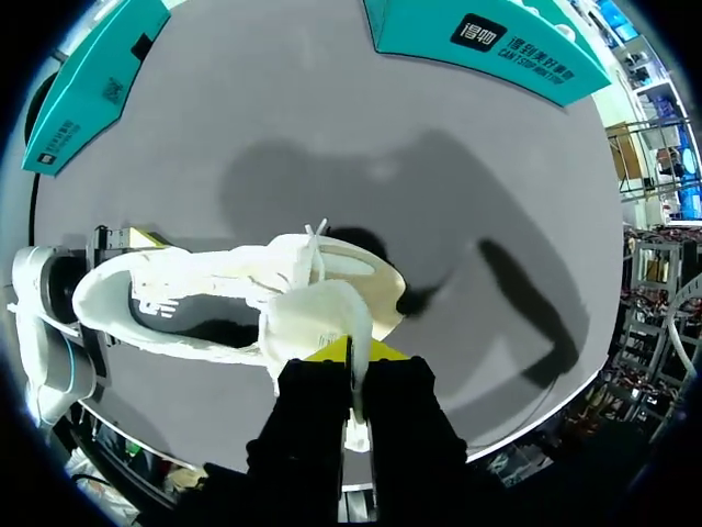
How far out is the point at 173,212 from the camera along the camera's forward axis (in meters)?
0.192

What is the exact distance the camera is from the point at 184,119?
18.6 centimetres

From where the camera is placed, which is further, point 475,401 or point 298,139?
point 475,401

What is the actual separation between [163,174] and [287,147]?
156 mm

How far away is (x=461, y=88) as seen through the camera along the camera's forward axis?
0.213 meters

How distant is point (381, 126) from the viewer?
0.208m

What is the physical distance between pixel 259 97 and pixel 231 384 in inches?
12.62

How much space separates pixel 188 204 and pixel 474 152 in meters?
0.315

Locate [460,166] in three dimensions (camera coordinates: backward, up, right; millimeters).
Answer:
(-218, 92, 110)

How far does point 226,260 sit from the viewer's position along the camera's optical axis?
0.636 ft

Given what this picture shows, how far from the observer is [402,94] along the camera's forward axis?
0.682 ft

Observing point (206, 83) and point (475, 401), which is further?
point (475, 401)

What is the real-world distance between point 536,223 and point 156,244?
456 millimetres

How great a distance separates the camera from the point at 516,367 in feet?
0.795

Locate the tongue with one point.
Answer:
(313,318)

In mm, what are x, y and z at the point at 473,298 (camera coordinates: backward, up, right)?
(-227, -49, 127)

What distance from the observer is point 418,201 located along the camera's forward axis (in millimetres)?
215
